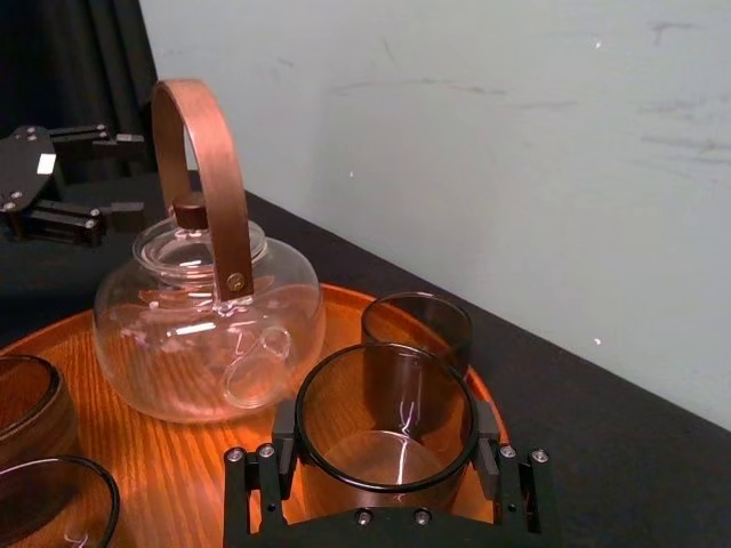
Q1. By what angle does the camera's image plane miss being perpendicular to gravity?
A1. About 64°.

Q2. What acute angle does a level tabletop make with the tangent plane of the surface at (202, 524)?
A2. About 1°.

